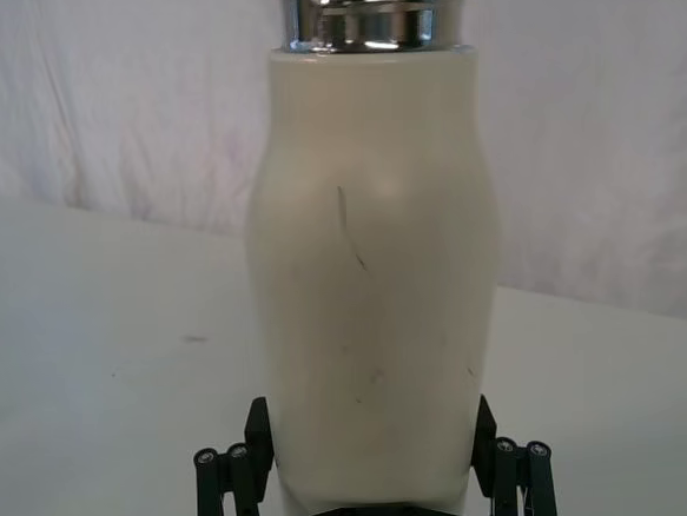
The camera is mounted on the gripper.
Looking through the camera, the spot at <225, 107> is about 517 mm away.
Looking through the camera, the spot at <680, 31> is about 321 mm away.
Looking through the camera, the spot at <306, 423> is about 136 mm away.
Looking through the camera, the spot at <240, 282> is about 436 mm away.
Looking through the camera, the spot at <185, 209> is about 613 mm away.
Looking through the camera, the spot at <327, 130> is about 103 mm away.
